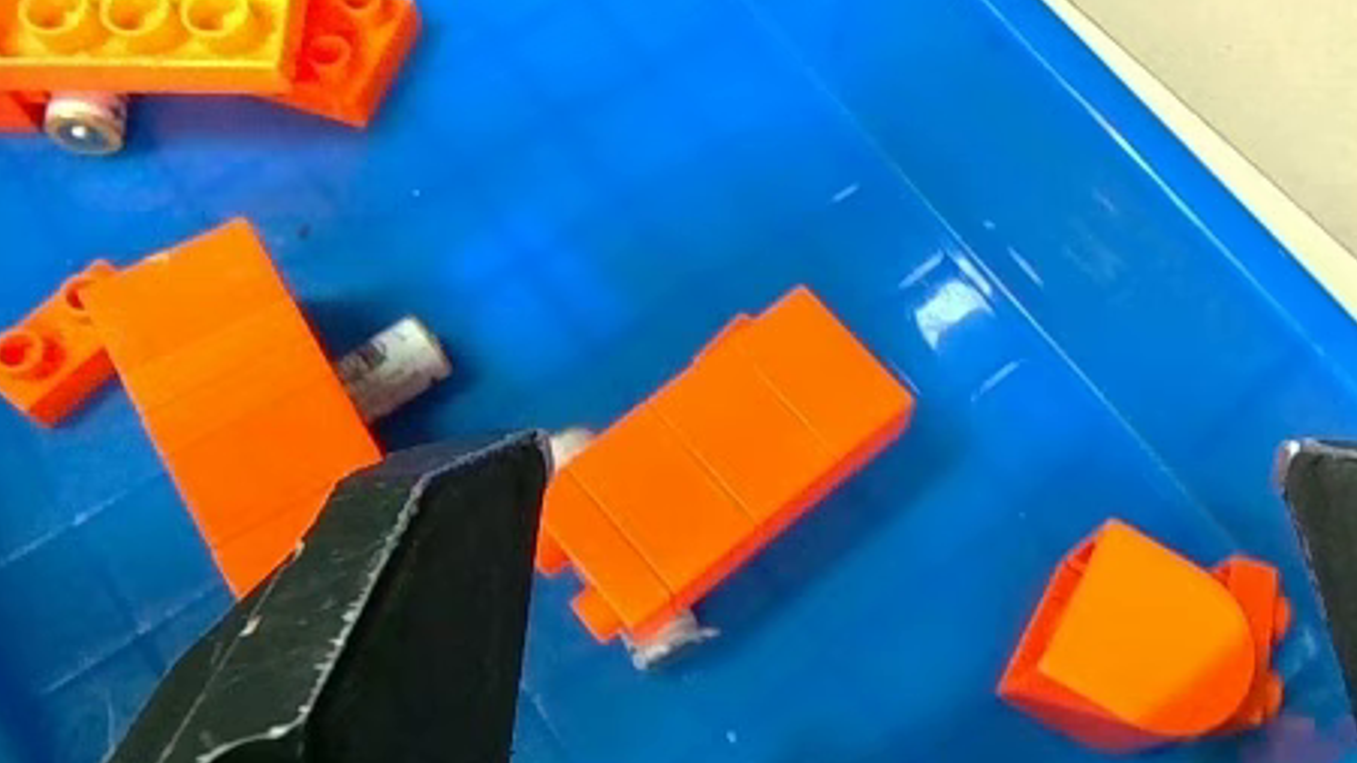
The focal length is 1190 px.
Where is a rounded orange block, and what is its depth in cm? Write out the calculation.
Location: (1141, 637)
Endpoints: (1124, 747), (1180, 553)
Size in the image = √((1180 − 1124)² + (747 − 553)²) = 202 px
Actual size ≈ 3.2 cm
Distance = focal length × actual size ÷ size in the image = 1190 × 3.2 ÷ 202 = 18.9 cm
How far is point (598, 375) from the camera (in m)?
0.230
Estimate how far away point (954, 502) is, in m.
0.221
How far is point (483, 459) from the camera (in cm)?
8.7
